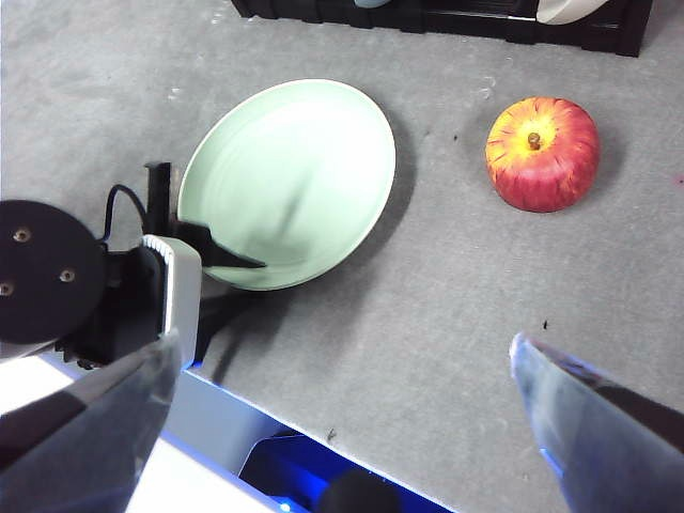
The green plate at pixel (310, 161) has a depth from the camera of 0.432 meters.
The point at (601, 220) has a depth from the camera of 0.328 meters.
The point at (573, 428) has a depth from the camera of 0.105 meters.
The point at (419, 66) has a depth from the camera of 0.432 meters.
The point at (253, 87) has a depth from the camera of 0.494 meters.
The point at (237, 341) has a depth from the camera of 0.387 meters.
